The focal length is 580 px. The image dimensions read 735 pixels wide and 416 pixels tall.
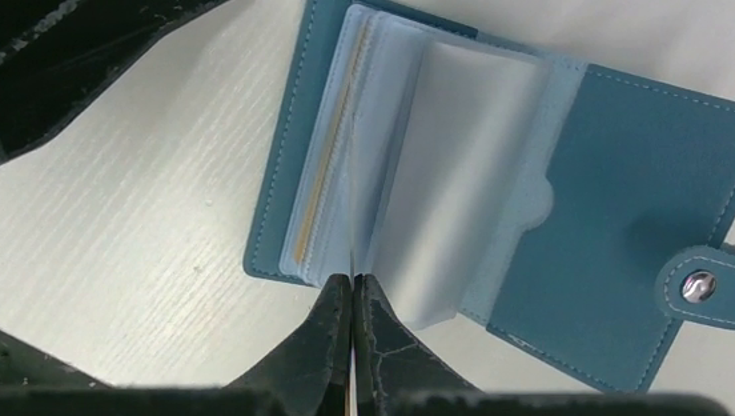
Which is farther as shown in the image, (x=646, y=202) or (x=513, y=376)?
(x=513, y=376)

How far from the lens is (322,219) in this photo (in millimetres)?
194

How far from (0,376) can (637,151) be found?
0.780 ft

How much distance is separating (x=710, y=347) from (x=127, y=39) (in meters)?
0.282

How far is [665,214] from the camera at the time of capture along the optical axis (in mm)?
185

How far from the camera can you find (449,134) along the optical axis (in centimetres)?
18.8

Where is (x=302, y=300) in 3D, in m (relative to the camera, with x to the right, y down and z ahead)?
(-0.025, 0.035, 0.219)

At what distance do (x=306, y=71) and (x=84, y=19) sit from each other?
75 millimetres

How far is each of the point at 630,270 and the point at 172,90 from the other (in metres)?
0.160

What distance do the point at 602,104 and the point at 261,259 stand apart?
0.420 feet

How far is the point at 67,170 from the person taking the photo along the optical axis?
0.184 meters

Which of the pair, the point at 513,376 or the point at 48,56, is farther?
the point at 513,376

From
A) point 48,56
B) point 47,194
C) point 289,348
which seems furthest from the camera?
point 47,194

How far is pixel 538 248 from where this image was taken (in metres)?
0.208

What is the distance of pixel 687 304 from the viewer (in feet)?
0.524

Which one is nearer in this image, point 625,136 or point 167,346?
point 625,136

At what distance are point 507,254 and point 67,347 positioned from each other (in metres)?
0.164

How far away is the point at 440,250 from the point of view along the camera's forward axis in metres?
0.200

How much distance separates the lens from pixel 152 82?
0.592 feet

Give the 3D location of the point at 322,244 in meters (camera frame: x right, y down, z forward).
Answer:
(-0.015, 0.013, 0.196)

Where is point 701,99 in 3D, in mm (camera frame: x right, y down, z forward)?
(103, -34, 180)

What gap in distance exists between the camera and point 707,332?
271 mm

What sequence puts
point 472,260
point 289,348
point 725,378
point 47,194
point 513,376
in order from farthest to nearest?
point 725,378
point 513,376
point 472,260
point 47,194
point 289,348
